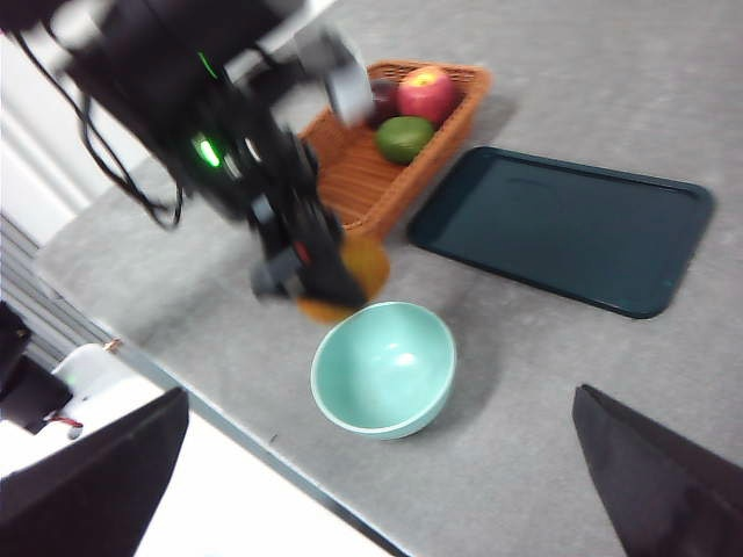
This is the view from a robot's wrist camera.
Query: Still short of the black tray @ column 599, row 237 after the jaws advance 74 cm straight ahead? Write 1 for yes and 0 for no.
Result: 0
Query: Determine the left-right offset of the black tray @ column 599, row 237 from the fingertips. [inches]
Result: Right by 8.2 in.
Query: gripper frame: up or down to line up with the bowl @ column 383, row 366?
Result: Down.
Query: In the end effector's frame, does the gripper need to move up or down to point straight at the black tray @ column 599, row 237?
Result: Down.
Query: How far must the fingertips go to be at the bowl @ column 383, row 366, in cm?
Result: 35.4 cm.
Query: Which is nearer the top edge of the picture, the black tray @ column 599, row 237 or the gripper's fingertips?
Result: The black tray @ column 599, row 237.
